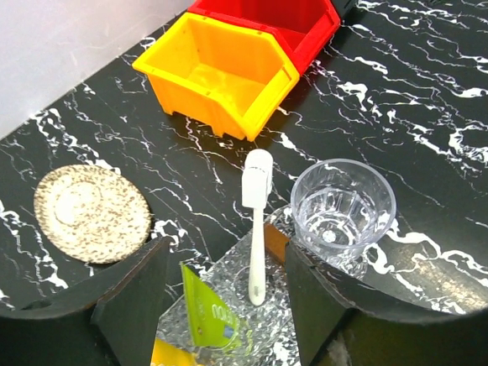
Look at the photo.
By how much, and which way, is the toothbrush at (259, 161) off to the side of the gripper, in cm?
1.8 cm right
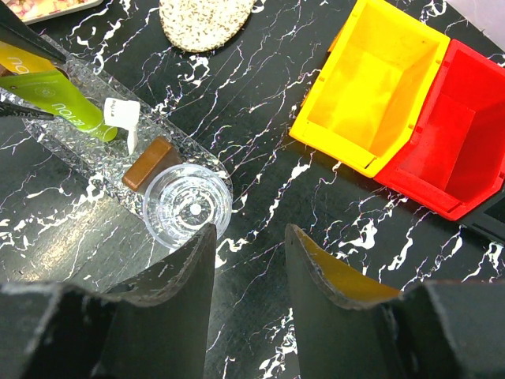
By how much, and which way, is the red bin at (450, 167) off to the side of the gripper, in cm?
27.4 cm right
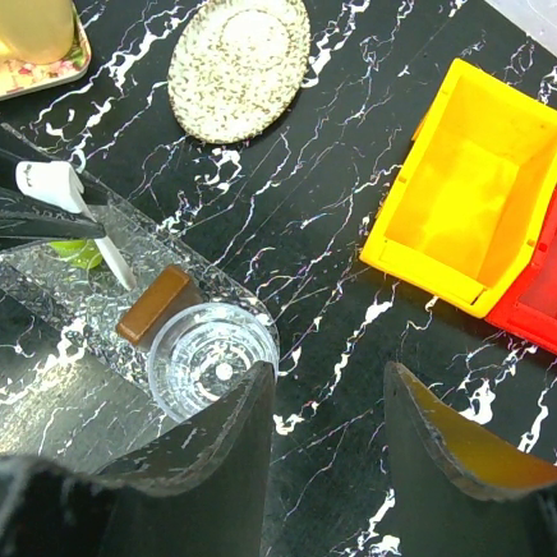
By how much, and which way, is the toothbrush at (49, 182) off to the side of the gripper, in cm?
12.4 cm left
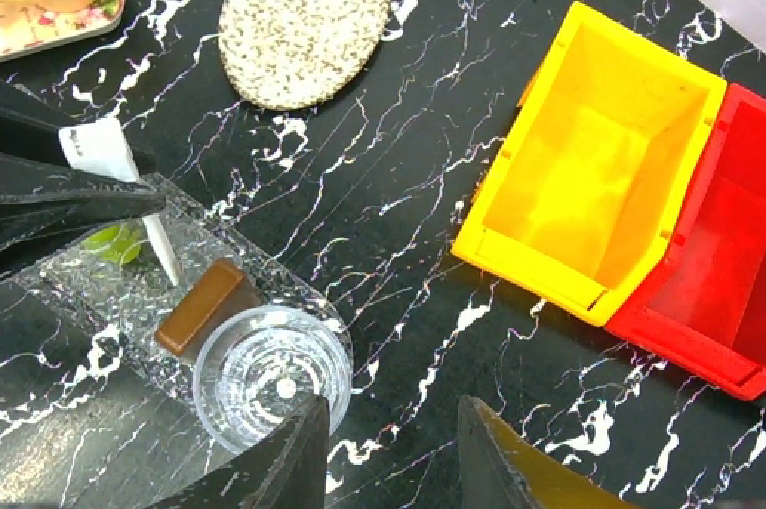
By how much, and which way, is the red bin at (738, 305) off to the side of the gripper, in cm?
26.5 cm right
